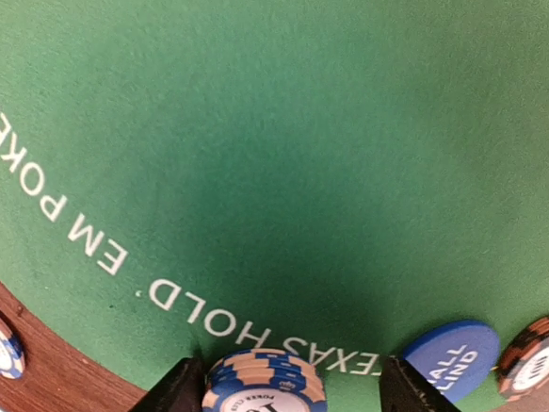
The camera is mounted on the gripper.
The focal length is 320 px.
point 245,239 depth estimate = 0.08 m
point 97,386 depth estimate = 0.11 m
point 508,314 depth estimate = 0.09 m
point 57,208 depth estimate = 0.08 m
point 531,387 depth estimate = 0.10 m
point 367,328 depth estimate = 0.09 m
